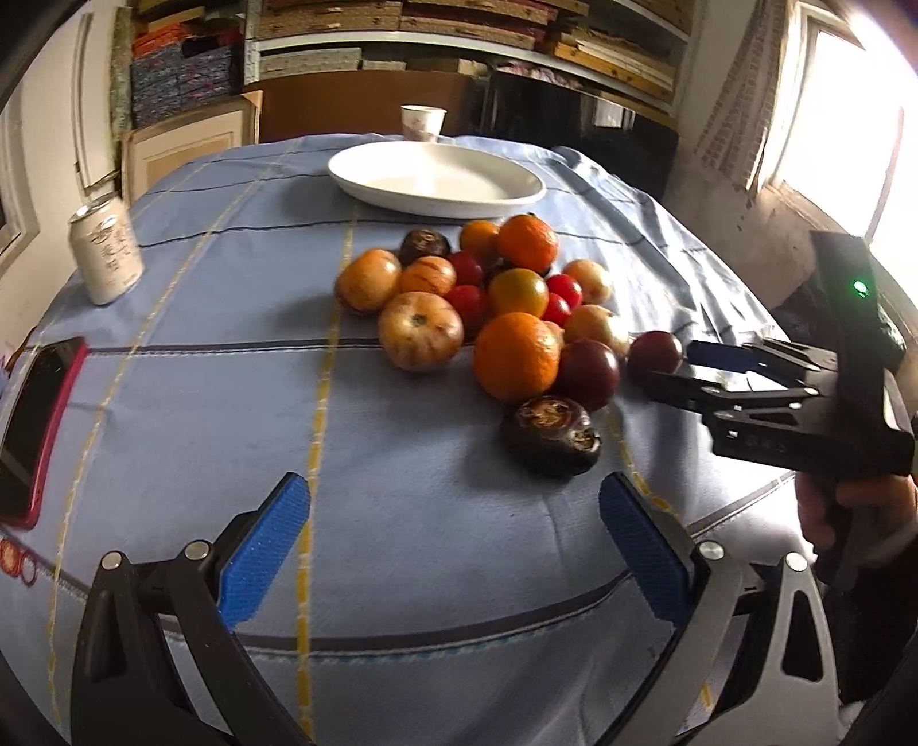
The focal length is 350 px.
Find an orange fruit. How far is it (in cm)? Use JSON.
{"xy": [517, 353], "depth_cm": 16.6}
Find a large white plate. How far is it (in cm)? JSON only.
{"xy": [431, 179], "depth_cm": 40.7}
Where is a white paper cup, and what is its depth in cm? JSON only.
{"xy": [422, 123], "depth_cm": 46.9}
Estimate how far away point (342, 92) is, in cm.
95.5
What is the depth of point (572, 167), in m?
0.588
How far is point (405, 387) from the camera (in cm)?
18.9
